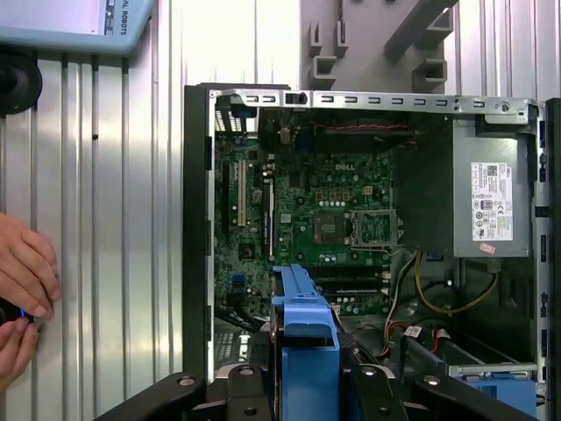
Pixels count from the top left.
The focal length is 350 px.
distance camera the point at <401, 249>
(Unit: inches) Digits only.
=> 19.4
How far away from the viewer does the point at <167, 13> sit, in inches? Digits only.
=> 19.0
i need the depth for the point at <417, 123>
(Unit: inches) Digits only.
=> 13.8
Tell me: the point at <126, 124> or the point at <160, 404>, which is nearer the camera?
=> point at <160, 404>
How far back from the lens is the point at <506, 346>, in inches? Digits only.
=> 15.1
how far away is the point at <247, 260> from the camera in this shot
(Unit: inches) Digits only.
=> 18.3
